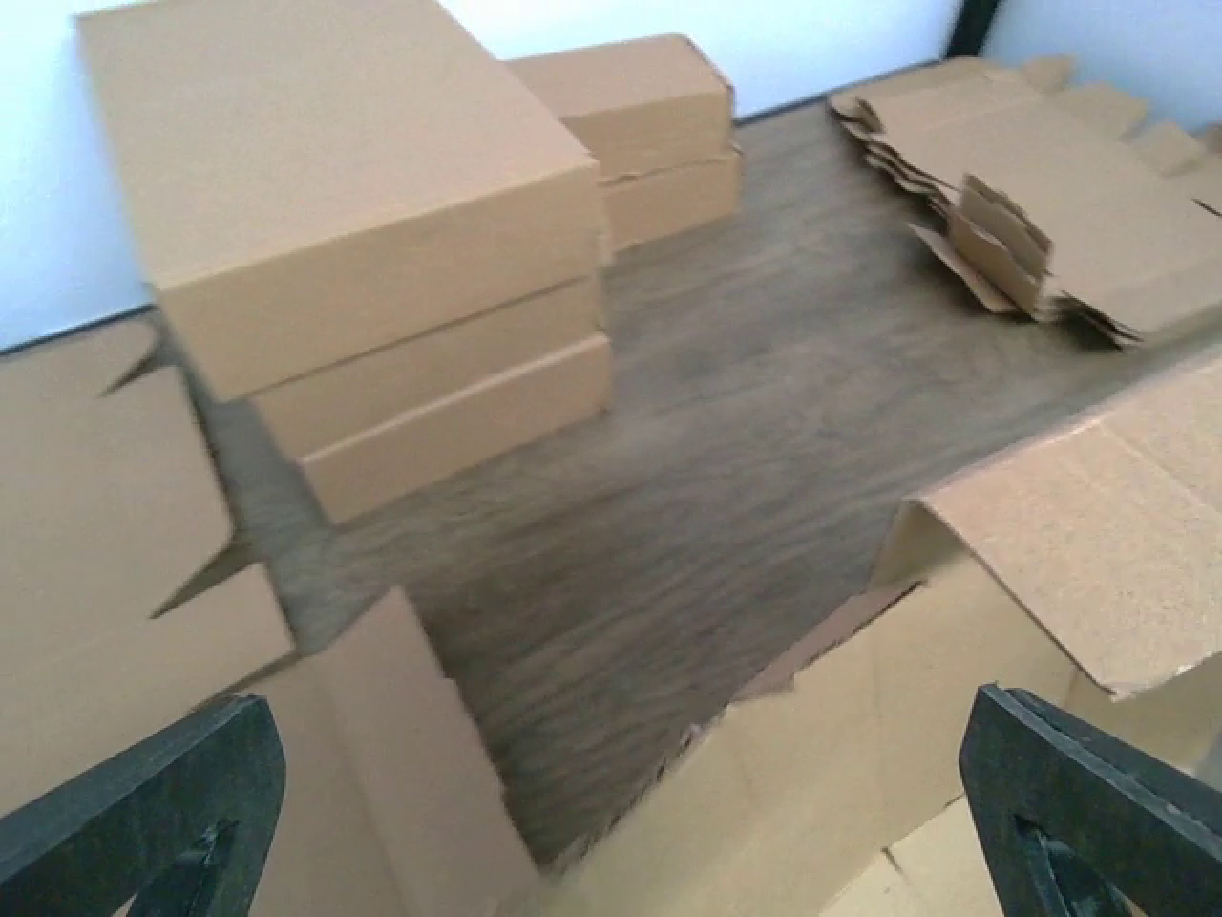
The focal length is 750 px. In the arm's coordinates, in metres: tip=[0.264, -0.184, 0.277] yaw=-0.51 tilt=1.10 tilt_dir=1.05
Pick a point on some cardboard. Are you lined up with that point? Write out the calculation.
Cardboard: at (325, 211)
Going straight down, the gripper lands at: (617, 890)
Error right in the image ≈ -0.116 m
Error up in the image ≈ 0.232 m
Image right, in the arm's axes = (cos(yaw), sin(yaw)) = (cos(-0.51), sin(-0.51)) = (0.873, -0.488)
Image up, in the arm's axes = (-sin(yaw), cos(yaw)) = (0.488, 0.873)
Move = error right × image right + error up × image up = -0.116 × (0.873, -0.488) + 0.232 × (0.488, 0.873) = (0.012, 0.259) m
Goal = tip + move = (0.264, -0.184) + (0.012, 0.259) = (0.276, 0.075) m
Length of the move = √(0.012² + 0.259²) = 0.259 m
Lined up (within 0.02 m)? 0.259 ≥ 0.02, so no
